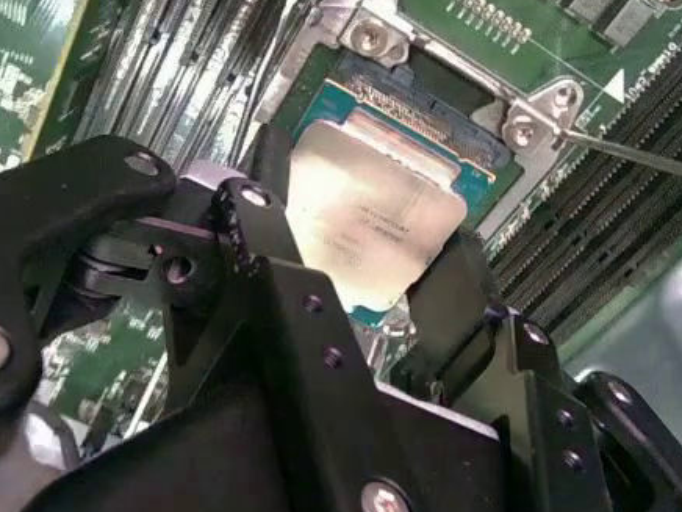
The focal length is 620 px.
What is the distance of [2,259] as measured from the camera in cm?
7.3

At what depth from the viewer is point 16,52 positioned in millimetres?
156

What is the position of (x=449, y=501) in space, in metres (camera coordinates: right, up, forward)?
(0.014, -0.031, 0.080)

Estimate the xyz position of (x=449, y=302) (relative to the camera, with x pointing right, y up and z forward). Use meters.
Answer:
(0.025, -0.011, 0.144)

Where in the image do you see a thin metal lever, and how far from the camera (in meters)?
[664,162], 0.127 meters

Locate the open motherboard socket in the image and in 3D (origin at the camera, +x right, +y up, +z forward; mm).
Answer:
(424, 104), at (21, 39, 158)

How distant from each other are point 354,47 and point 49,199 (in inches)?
3.44

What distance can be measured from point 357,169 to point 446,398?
54mm

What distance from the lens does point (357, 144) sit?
0.140 metres

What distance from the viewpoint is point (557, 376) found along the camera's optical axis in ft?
0.384

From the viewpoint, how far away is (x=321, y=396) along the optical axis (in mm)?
74

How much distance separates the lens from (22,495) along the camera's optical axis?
61 millimetres

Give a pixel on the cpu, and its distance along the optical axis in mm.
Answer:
(369, 216), 149 mm

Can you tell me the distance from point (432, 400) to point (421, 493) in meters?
0.063

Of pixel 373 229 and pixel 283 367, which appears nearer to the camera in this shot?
pixel 283 367

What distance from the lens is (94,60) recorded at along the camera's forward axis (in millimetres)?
143

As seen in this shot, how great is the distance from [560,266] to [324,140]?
89mm

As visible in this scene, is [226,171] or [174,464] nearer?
[174,464]

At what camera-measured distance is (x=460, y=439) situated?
9.2 cm

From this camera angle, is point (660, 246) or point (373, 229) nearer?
point (373, 229)
